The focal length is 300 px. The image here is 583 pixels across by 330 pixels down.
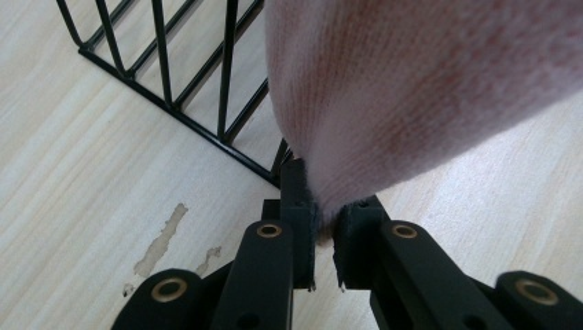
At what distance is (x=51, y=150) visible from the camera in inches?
6.13

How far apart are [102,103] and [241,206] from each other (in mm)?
94

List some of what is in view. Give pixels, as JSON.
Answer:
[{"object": "pink knit", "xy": [425, 88]}]

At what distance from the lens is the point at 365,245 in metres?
0.078

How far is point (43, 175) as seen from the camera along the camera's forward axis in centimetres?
15.4

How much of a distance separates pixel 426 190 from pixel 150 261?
0.140m

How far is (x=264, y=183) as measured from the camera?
0.491ft

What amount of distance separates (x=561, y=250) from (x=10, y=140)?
28.4 cm

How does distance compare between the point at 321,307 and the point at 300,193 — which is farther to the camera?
the point at 321,307

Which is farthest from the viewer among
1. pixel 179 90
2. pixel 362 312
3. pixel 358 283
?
pixel 179 90

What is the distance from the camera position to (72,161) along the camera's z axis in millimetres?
154

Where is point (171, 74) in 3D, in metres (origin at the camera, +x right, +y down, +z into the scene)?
(-0.066, -0.049, 0.162)

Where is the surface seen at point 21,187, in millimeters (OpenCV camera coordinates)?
(-140, 12, 153)

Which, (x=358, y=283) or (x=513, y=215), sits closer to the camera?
(x=358, y=283)

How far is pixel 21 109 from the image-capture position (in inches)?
6.32

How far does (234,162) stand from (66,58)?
114 millimetres

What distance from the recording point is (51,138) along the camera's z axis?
0.157 metres

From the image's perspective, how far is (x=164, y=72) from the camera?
0.134 metres
